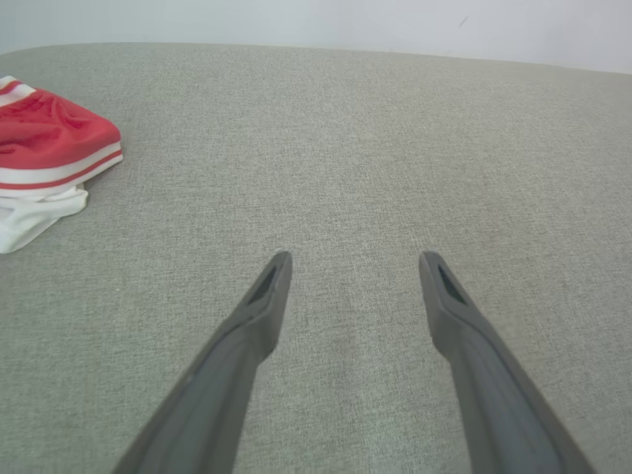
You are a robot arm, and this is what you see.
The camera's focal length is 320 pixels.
the surface at 243,285 z-depth (centimetres) = 18.5
the surface at 14,393 z-depth (centimetres) = 15.8
the surface at 609,415 z-depth (centimetres) = 16.3
the surface at 580,146 z-depth (centimetres) = 27.4
the surface at 436,164 z-depth (centimetres) = 24.3
the surface at 425,102 z-depth (centimetres) = 29.5
range the surface at 243,285 to the surface at 425,102 (centimetres) = 23.8
the surface at 37,266 camera depth (centimetres) = 18.9
